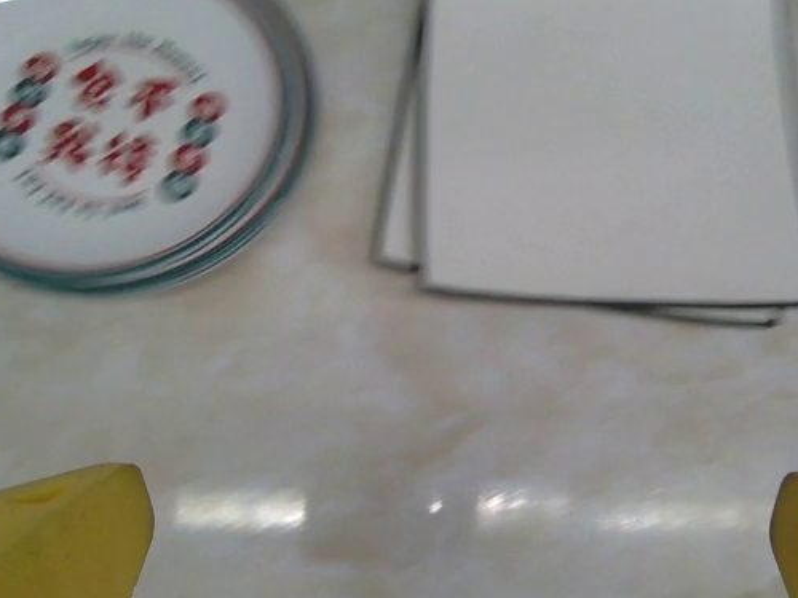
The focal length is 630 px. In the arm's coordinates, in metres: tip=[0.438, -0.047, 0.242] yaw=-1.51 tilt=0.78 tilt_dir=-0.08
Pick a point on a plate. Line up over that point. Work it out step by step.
Plate: at (139, 114)
Where the gripper would land: (395, 481)
Offset right in the image ≈ -0.137 m
Offset up in the image ≈ 0.175 m
Image right, in the arm's axes = (cos(yaw), sin(yaw)) = (cos(-1.51), sin(-1.51)) = (0.061, -0.998)
Image up, in the arm's axes = (-sin(yaw), cos(yaw)) = (0.998, 0.061)
Move = offset right × image right + offset up × image up = -0.137 × (0.061, -0.998) + 0.175 × (0.998, 0.061) = (0.166, 0.147) m
Target = tip + move = (0.438, -0.047) + (0.166, 0.147) = (0.604, 0.100) m
Distance to move = √(0.166² + 0.147²) = 0.222 m
Lined up already (within 0.02 m)? 0.222 ≥ 0.02, so no
